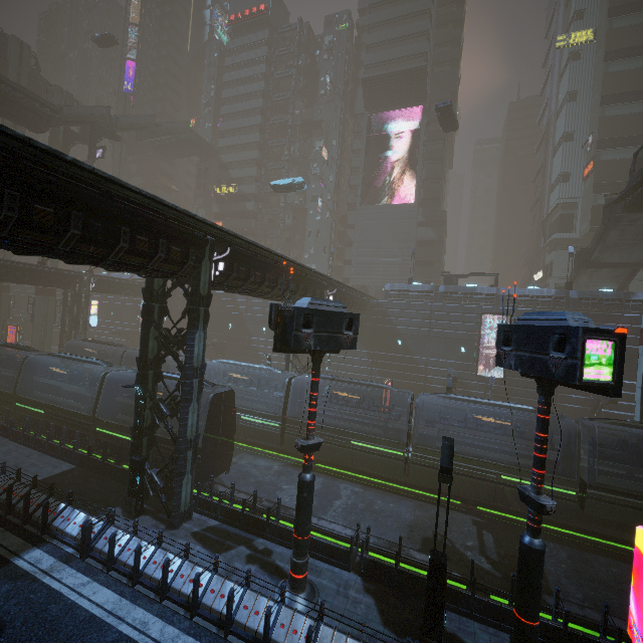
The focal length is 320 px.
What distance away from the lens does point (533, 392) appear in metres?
31.4

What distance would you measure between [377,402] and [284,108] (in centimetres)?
5333

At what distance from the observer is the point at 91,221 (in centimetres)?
880

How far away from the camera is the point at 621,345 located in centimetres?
691

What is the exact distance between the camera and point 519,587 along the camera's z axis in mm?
8039

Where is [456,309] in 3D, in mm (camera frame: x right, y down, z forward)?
(14383, -1230, 34219)

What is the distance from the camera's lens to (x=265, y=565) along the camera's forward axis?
11586 millimetres

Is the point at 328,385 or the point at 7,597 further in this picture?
the point at 328,385

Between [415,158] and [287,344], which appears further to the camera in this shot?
[415,158]

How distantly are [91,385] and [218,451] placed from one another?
9.95 metres

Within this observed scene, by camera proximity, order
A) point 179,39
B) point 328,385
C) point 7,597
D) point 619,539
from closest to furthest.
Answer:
point 7,597 → point 619,539 → point 328,385 → point 179,39

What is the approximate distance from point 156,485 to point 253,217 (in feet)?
166

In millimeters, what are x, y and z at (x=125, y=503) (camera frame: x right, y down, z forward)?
(-8825, 8193, 14445)

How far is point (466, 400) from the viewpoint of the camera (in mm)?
18719

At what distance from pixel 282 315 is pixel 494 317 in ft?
97.8

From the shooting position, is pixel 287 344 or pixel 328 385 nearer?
pixel 287 344

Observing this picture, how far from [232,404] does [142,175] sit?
240 ft

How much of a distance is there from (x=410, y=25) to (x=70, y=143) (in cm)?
4910

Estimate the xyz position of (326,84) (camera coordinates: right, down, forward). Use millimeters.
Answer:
(714, -37372, 50781)

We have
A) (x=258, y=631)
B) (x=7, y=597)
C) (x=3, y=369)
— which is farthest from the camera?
(x=3, y=369)

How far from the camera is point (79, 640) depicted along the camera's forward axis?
8.47m

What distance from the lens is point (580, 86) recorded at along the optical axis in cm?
4709

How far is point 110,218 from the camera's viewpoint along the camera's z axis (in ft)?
30.3
